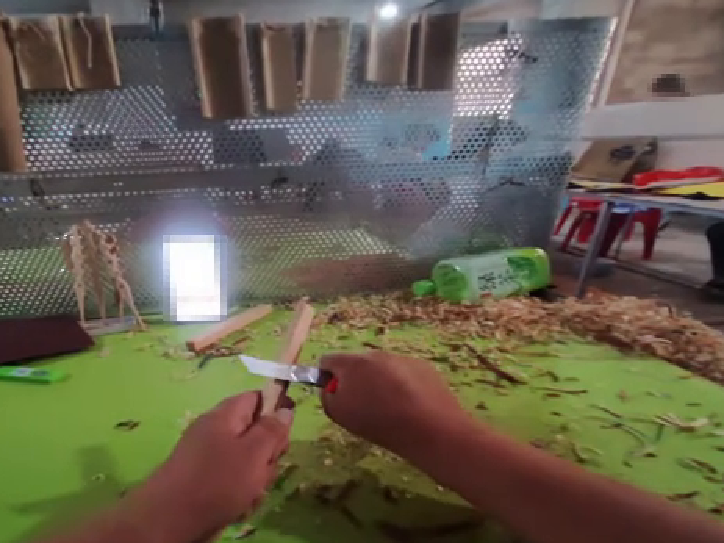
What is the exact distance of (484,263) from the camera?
815 millimetres

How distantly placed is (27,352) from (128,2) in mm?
4687

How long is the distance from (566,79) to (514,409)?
0.630 metres

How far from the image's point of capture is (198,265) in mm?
709

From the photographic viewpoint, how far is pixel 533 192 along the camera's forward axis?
0.881 meters

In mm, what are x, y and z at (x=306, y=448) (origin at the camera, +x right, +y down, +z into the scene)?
(-48, 203, 415)

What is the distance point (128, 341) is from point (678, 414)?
1.984 ft

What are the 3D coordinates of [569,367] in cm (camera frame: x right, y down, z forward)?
(22.1, 14.6, 62.1)

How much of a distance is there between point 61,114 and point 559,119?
651.4 centimetres

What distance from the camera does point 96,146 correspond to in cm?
559.4

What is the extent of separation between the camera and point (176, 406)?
469 millimetres

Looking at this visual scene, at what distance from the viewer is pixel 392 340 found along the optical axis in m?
0.678

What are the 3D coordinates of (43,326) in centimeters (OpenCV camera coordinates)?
(-45.9, 10.4, 62.8)

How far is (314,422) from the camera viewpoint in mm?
452

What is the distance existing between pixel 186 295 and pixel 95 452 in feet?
1.179

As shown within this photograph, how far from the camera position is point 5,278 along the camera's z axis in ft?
3.647

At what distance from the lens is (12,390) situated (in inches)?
18.33
